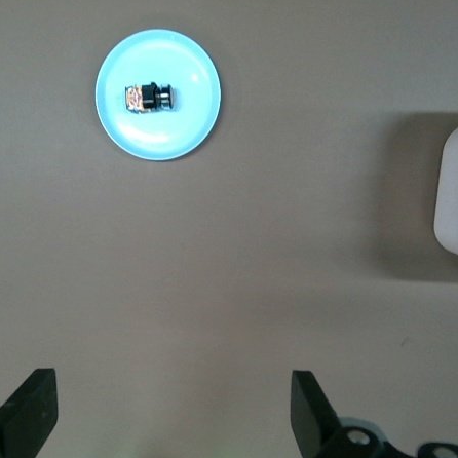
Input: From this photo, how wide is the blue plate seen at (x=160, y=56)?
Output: 18.4 cm
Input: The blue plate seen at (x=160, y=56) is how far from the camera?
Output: 58.6 cm
